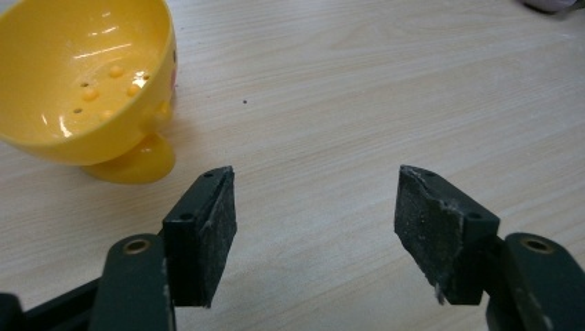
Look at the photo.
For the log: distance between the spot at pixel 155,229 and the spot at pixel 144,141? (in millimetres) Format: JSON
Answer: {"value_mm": 43}
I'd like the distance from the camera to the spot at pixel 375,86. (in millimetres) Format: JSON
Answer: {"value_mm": 221}
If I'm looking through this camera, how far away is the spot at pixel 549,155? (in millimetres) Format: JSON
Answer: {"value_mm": 195}
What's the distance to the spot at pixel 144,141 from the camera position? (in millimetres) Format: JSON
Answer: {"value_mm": 144}
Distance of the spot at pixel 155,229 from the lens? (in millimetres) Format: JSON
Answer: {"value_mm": 140}
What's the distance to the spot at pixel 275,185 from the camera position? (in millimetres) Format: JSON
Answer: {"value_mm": 160}
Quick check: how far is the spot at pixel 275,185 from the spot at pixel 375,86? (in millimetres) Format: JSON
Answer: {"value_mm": 116}
